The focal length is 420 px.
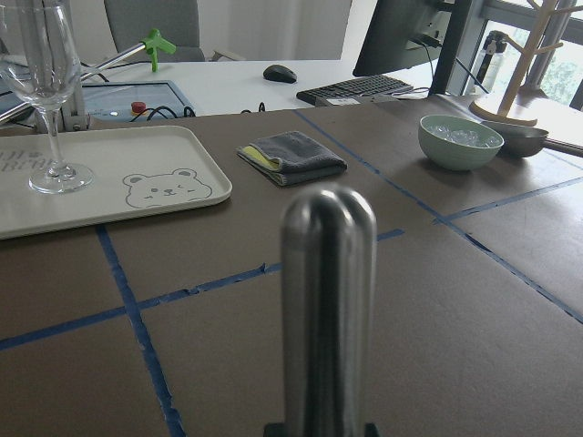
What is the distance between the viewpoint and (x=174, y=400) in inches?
11.73

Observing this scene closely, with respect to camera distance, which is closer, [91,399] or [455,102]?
[91,399]

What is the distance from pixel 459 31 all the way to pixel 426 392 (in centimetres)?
96.8

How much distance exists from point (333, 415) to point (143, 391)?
0.826 feet

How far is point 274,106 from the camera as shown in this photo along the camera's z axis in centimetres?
113.0

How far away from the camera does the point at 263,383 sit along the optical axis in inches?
12.53

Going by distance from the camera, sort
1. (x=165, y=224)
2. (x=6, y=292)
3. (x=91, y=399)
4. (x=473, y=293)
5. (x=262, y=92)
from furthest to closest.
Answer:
(x=262, y=92), (x=165, y=224), (x=473, y=293), (x=6, y=292), (x=91, y=399)

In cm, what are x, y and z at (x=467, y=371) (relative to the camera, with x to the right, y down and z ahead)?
(14.6, 12.6, 35.3)

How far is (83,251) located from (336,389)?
38.7 cm

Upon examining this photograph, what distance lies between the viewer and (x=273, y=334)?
358mm

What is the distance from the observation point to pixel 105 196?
492 mm

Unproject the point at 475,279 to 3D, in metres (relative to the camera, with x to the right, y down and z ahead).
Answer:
(0.197, 0.064, 0.456)

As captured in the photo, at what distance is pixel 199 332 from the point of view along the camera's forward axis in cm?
34.9

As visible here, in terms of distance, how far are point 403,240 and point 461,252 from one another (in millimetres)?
68

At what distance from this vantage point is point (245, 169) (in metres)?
0.60

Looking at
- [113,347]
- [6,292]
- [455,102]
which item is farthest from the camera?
[455,102]

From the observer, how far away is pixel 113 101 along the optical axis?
94.3cm

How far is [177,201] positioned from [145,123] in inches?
9.79

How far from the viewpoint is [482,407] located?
326 millimetres

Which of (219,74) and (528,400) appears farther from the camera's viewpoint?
(219,74)

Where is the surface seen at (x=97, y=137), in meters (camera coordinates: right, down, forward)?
(-0.279, -0.119, 0.607)

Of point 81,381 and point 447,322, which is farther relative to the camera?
point 447,322

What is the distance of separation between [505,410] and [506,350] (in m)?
0.07
